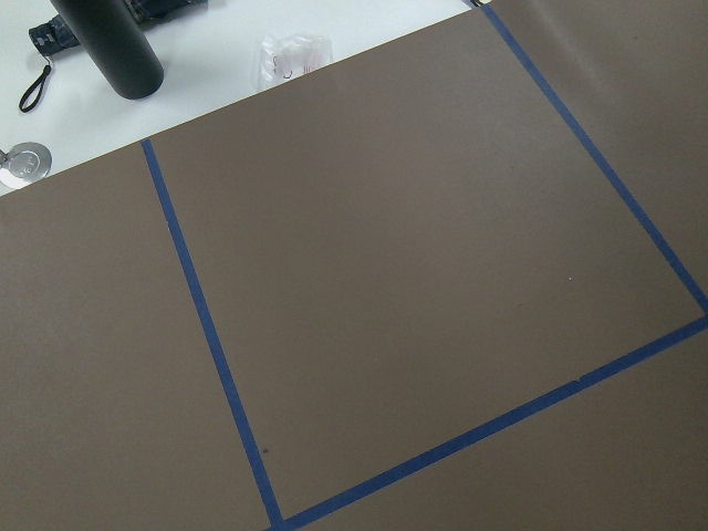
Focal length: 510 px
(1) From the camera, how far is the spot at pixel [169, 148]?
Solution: 54 centimetres
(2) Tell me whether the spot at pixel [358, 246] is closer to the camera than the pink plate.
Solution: not in this picture
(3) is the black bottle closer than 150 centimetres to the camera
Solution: yes
